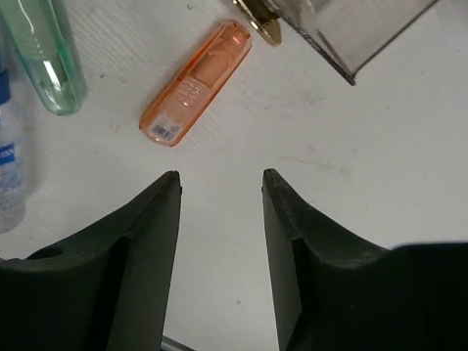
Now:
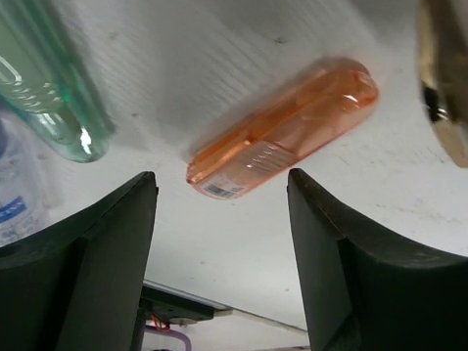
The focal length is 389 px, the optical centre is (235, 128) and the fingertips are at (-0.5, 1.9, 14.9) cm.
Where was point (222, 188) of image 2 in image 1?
[164, 127]
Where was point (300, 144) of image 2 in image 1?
[213, 78]
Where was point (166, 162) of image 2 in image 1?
[124, 117]
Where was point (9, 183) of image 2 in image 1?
[9, 127]
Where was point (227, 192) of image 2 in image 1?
[168, 132]
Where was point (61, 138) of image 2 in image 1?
[51, 86]
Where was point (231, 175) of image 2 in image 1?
[169, 112]
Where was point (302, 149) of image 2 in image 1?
[215, 83]
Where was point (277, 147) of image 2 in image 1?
[199, 82]
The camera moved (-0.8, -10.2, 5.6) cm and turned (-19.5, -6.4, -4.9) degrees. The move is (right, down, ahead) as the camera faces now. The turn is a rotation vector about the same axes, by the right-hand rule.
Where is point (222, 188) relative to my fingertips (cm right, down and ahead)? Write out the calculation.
In image 1: (164, 127)
Lens distortion: small
Without the rotation = (164, 127) rotated by (19.5, 6.4, 4.9) degrees = (212, -14)
Disparity in y = -14 − 188 = -202 px
Pixels from centre = -14 − 128 = -142 px
Depth = (focal length × move down − pixels from centre × move ahead) / disparity = (389 × (-10.2) − (-142) × 5.6) / (-202) = (-3967.8 − (-795.2)) / (-202) = -3172.6 / (-202) = 15.7 cm
Right of the camera = (x − centre x) × depth / focal length = (222 − 235) × 15.7 / 389 = -0.5 cm
Down from the camera = (y − centre y) × depth / focal length = (188 − 128) × 15.7 / 389 = 2.4 cm
From the fingertips = (right, down, depth) − fingertips = (-0.5, 2.4, 15.7) − (-0.5, 1.9, 14.9) = (0.0, 0.5, 0.8) cm
Between the fingers? yes
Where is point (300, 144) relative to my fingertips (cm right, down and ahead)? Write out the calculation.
In image 1: (213, 78)
Lens distortion: small
Without the rotation = (213, 78) rotated by (19.5, 6.4, 4.9) degrees = (268, -69)
Disparity in y = -69 − 144 = -213 px
Pixels from centre = -69 − 128 = -197 px
Depth = (focal length × move down − pixels from centre × move ahead) / disparity = (389 × (-10.2) − (-197) × 5.6) / (-213) = (-3967.8 − (-1103.2)) / (-213) = -2864.6 / (-213) = 13.4 cm
Right of the camera = (x − centre x) × depth / focal length = (300 − 235) × 13.4 / 389 = 2.2 cm
Down from the camera = (y − centre y) × depth / focal length = (144 − 128) × 13.4 / 389 = 0.6 cm
From the fingertips = (right, down, depth) − fingertips = (2.2, 0.6, 13.4) − (-0.5, 1.9, 14.9) = (2.7, -1.3, -1.5) cm
Between the fingers? no
